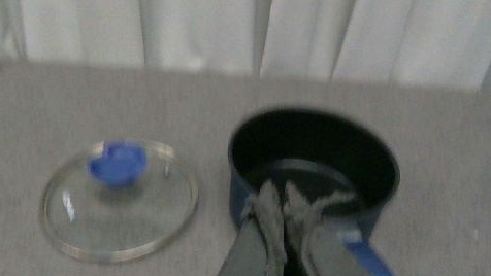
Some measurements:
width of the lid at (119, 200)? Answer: Something like 168 millimeters.
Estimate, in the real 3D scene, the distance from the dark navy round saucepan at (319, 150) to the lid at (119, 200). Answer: Looks like 239 millimeters.
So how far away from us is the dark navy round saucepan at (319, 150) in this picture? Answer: Close to 495 millimeters.
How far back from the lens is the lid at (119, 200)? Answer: Approximately 459 millimeters.
